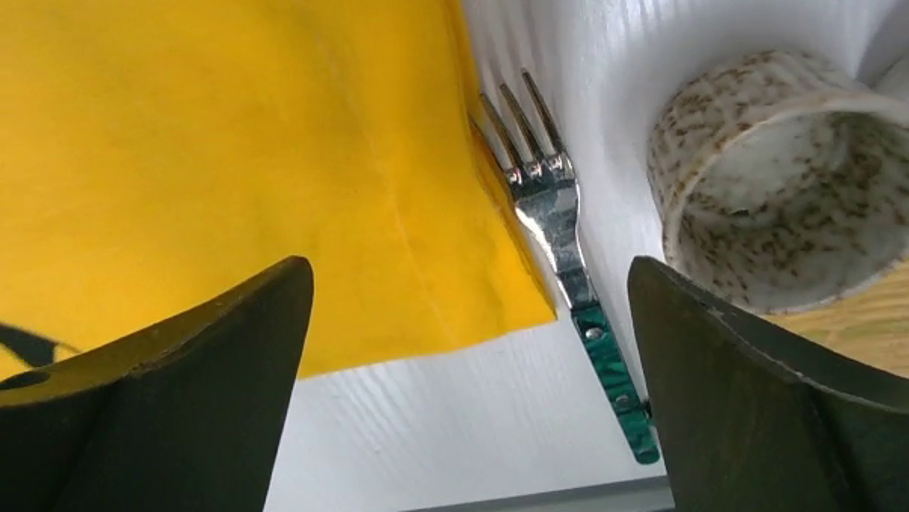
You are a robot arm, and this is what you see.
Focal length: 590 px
Where should a robot be, left or right of the speckled ceramic cup, to push it away from the side edge of the picture it's nearest? Right
If a spotlight crossed the photo starting at the right edge, would it light the speckled ceramic cup after or before lighting the centre? Before
